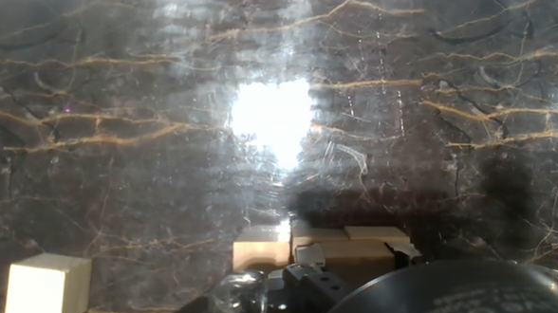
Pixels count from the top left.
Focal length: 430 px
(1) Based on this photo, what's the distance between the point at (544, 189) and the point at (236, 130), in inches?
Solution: ~7.0 in
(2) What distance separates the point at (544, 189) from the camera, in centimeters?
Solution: ~24.6 cm
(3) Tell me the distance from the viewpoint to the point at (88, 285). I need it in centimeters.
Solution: ~24.8 cm
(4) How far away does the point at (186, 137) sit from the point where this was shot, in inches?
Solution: ~9.9 in
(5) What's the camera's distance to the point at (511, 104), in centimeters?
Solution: ~24.7 cm
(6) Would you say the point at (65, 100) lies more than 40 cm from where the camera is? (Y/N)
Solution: N
